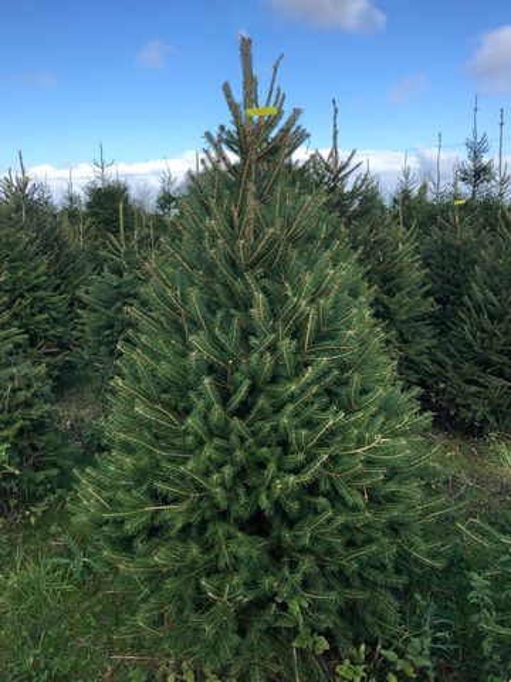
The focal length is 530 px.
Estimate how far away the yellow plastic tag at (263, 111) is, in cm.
295.8
